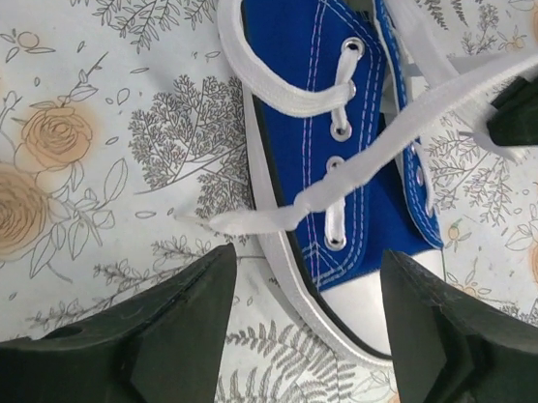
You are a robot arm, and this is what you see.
Prompt: The shoe at pixel (315, 24): nearer than 4.1 centimetres to the end effector's fingertips? Return a boolean.
Response: false

